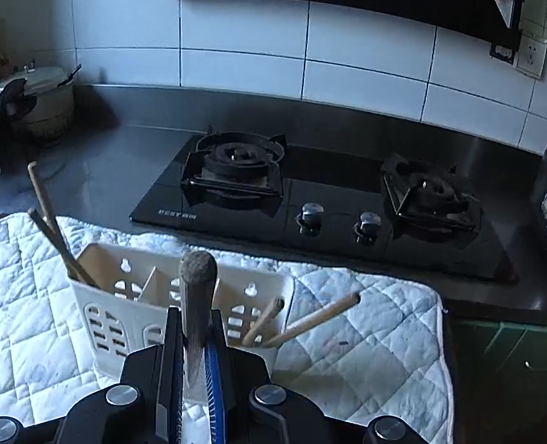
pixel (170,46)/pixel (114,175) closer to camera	Pixel (114,175)
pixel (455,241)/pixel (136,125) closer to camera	Pixel (455,241)
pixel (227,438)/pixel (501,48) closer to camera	Pixel (227,438)
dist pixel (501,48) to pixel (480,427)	94.5 centimetres
